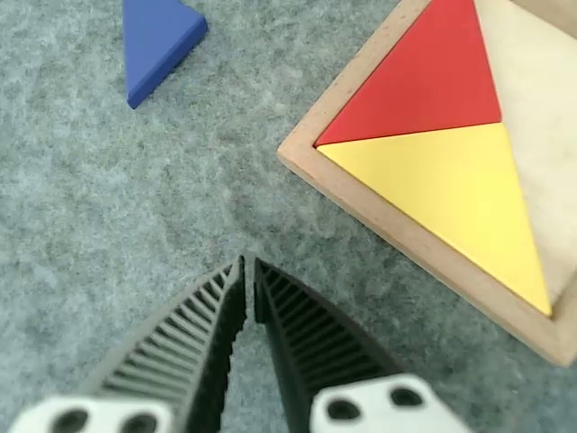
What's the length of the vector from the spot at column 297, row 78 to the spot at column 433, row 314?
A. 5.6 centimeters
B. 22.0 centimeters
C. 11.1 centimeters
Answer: C. 11.1 centimeters
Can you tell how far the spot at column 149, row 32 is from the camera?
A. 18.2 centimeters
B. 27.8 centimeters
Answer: A. 18.2 centimeters
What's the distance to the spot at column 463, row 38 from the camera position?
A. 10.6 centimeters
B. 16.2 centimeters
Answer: B. 16.2 centimeters
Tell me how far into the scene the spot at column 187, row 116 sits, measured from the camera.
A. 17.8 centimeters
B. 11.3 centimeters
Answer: A. 17.8 centimeters
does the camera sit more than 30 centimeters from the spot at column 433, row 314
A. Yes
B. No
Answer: B. No
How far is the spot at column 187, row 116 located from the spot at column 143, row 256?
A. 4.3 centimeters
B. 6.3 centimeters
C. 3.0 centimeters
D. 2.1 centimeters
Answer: B. 6.3 centimeters
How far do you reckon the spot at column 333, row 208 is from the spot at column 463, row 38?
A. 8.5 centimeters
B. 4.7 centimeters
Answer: A. 8.5 centimeters
